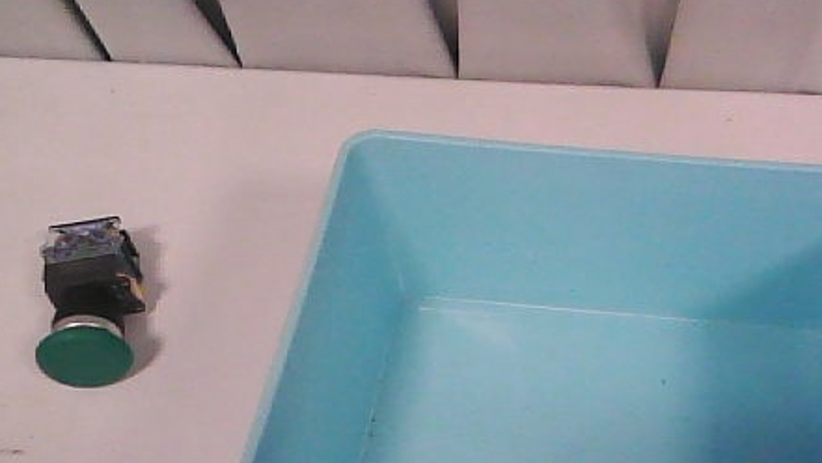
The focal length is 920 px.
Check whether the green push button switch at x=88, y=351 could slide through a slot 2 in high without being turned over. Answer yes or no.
yes

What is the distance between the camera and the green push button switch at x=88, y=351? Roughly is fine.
16 in

